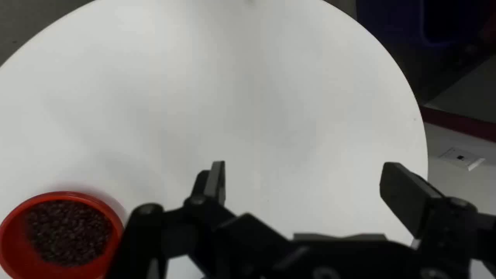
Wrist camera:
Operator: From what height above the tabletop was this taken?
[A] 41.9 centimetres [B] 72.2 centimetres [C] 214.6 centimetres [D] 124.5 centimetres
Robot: A
